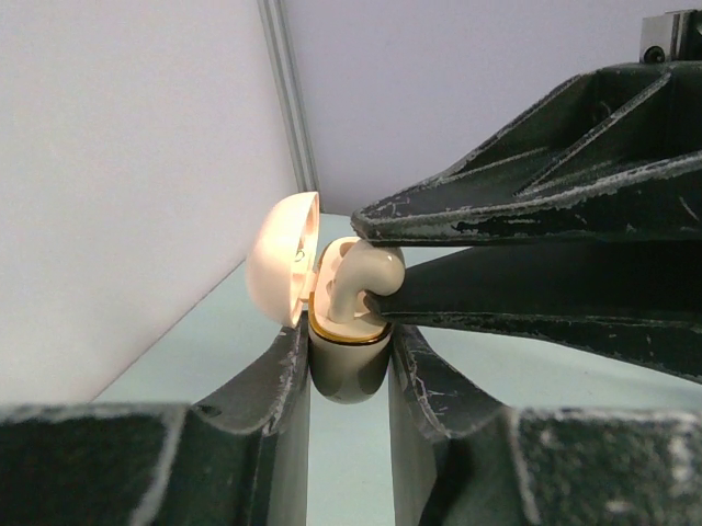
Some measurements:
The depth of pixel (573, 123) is 4.8 inches.
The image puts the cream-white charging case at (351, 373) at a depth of 4.8 inches.
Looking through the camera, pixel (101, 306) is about 22.8 inches away.
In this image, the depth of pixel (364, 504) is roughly 16.7 inches.
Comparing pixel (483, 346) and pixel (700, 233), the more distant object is pixel (483, 346).
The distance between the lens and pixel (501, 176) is 4.2 inches.
